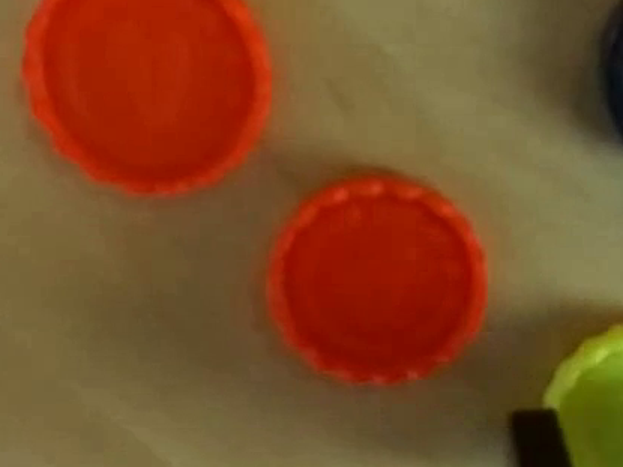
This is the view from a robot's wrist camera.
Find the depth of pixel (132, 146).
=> 15.5 centimetres
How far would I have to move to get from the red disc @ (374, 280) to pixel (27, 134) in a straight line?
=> 5.2 centimetres
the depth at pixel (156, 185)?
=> 15.5 centimetres
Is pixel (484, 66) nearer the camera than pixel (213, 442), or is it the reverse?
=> pixel (484, 66)
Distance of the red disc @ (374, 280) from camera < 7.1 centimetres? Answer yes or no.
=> no
